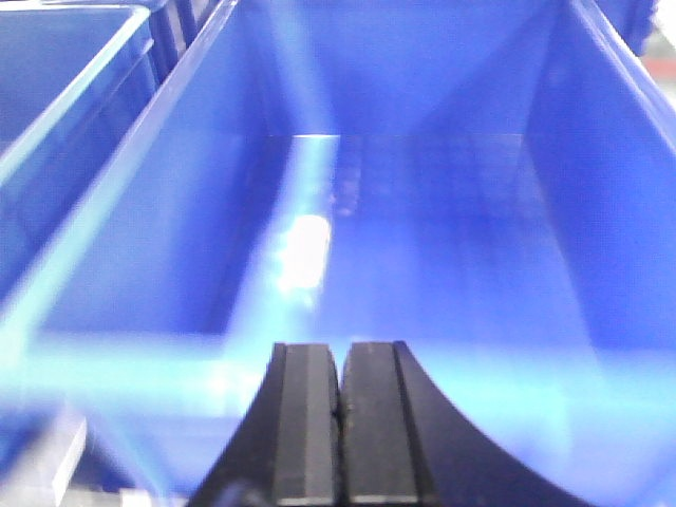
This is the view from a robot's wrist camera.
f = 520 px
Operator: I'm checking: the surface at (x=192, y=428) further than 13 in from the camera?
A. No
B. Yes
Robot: A
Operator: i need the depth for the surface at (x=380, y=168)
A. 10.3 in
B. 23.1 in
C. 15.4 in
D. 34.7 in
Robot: B
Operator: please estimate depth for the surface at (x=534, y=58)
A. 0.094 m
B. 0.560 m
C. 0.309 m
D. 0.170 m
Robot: B
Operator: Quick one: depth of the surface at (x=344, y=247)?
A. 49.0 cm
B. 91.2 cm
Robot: A
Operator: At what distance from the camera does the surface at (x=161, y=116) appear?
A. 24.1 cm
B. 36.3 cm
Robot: B
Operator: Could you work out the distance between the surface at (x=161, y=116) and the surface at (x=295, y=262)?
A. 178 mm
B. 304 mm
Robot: A
